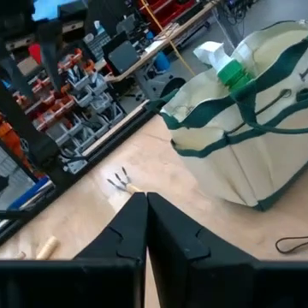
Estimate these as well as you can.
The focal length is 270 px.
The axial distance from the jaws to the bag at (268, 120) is 7 in.
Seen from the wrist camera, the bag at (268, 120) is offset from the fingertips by 5 in right.
